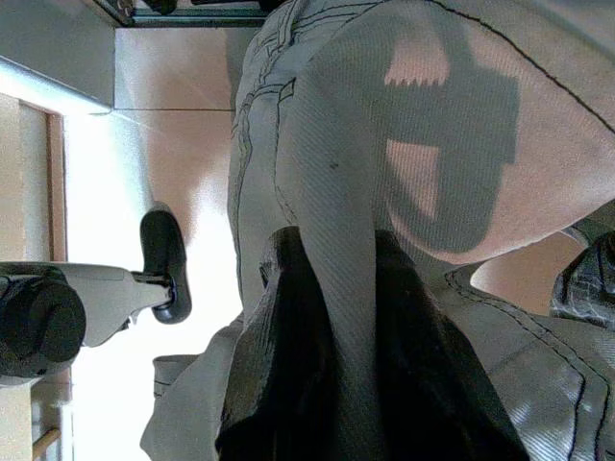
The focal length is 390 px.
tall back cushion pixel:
Tall back cushion not visible.
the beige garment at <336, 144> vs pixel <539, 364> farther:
pixel <539, 364>
